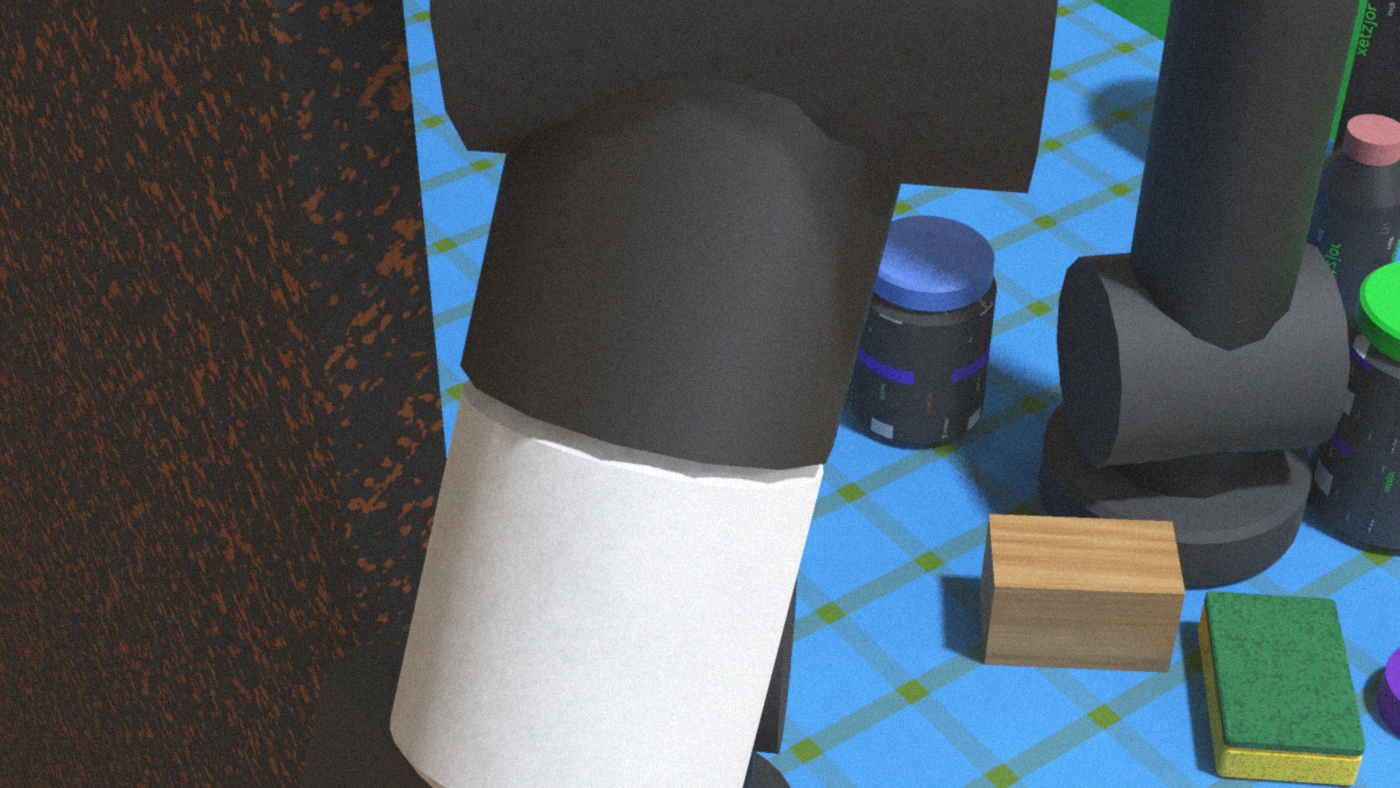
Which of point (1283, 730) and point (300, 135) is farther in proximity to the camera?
point (1283, 730)

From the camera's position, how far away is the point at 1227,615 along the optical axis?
929 millimetres

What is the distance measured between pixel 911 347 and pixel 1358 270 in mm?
278

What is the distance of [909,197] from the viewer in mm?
1231

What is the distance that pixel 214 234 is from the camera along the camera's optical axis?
34.9 cm

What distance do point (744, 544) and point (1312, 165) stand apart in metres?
0.656

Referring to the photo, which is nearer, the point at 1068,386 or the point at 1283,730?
the point at 1283,730

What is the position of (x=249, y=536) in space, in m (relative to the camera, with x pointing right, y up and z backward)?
(-0.087, -0.028, -0.404)

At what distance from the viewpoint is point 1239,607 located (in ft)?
3.061

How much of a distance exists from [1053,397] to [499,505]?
0.839 meters

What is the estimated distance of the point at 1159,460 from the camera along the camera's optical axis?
0.964 metres

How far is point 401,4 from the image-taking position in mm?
299

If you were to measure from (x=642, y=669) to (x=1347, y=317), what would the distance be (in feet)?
2.501

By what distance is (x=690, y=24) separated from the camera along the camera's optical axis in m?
0.252

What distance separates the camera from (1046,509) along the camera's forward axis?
1.012 m

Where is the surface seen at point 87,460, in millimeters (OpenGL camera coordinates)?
(-150, -16, -508)

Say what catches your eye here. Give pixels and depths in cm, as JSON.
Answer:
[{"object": "block", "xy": [1080, 593], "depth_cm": 90.9}, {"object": "sponge", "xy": [1279, 689], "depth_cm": 89.5}]

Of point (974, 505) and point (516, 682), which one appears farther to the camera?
point (974, 505)
